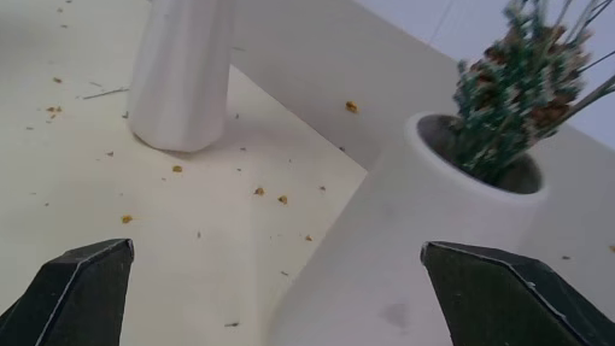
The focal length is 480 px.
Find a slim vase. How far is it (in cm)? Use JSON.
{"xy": [177, 101], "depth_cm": 33.3}
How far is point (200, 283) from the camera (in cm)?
27.9
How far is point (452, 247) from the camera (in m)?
0.094
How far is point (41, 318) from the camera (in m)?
0.066
